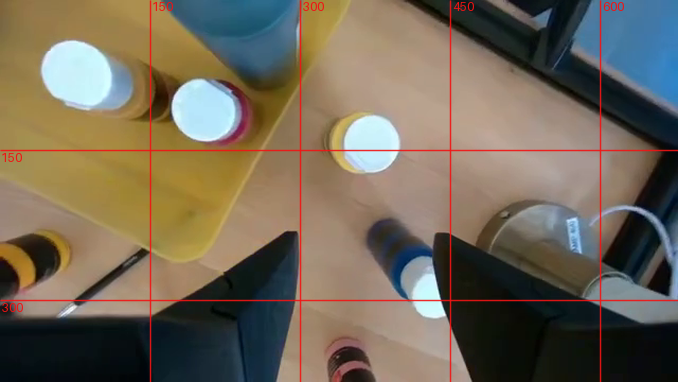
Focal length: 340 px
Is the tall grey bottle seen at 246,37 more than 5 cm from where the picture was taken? yep
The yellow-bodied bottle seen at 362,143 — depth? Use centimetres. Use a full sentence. The z-distance from the camera to the yellow-bodied bottle seen at 362,143 is 16.1 cm.
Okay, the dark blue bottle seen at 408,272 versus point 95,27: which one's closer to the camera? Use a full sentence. Between the dark blue bottle seen at 408,272 and point 95,27, the one that comes first in depth is the dark blue bottle seen at 408,272.
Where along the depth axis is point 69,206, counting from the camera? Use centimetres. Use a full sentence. Relative to the camera, point 69,206 sits at a depth of 17.9 cm.
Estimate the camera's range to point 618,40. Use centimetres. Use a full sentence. As far as I can tell, point 618,40 is 26.1 cm from the camera.
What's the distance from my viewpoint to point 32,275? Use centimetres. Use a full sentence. The camera is separated from point 32,275 by 20.9 cm.
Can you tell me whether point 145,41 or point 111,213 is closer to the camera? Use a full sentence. Comparing point 145,41 with point 111,213, the nearer to the camera is point 111,213.
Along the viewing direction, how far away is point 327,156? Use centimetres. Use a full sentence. Point 327,156 has a depth from the camera of 25.9 cm.
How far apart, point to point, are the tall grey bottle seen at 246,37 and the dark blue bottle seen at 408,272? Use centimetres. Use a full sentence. The tall grey bottle seen at 246,37 and the dark blue bottle seen at 408,272 sit about 14.1 cm from each other.
